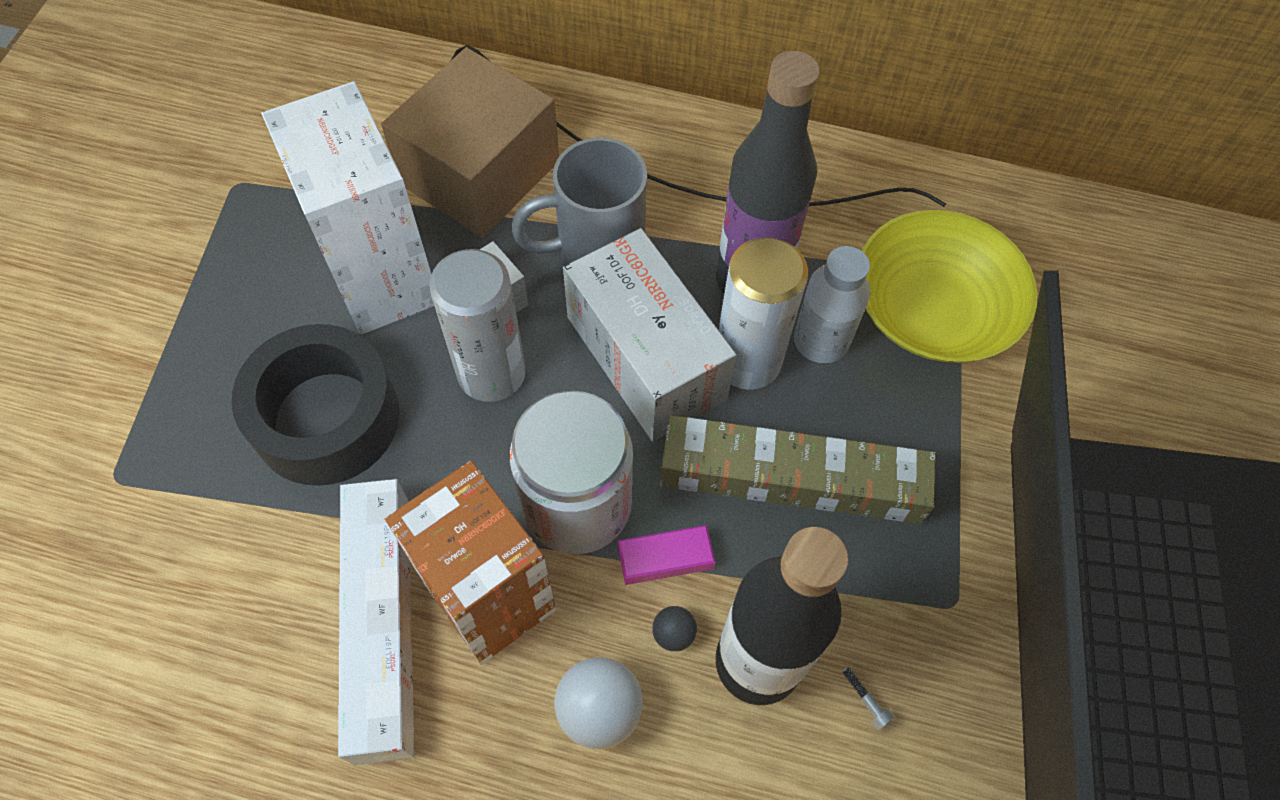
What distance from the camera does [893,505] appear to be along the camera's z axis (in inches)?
28.24

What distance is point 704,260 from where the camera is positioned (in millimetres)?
842

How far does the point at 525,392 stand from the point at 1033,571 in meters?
0.384

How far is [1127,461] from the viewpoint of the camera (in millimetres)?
754

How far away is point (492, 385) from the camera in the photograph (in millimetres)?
752

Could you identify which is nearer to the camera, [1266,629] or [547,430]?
[547,430]

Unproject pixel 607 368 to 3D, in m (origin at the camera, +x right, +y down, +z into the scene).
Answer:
(-0.025, -0.024, 0.780)

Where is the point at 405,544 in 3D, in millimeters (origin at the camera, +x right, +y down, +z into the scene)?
(-138, 85, 598)

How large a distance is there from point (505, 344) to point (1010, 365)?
398 millimetres

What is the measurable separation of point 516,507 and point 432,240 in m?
0.250

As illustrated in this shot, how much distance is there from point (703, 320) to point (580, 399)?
125 millimetres

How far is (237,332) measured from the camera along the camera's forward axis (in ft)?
2.639

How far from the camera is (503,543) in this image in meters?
0.599

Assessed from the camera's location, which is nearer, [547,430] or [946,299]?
[547,430]

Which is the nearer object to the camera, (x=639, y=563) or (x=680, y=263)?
(x=639, y=563)

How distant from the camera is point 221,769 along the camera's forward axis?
0.660 meters

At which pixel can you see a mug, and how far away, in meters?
(590, 185), 0.818 meters

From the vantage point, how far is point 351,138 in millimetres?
691

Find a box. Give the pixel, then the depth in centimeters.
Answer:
[799,469], 71.9 centimeters
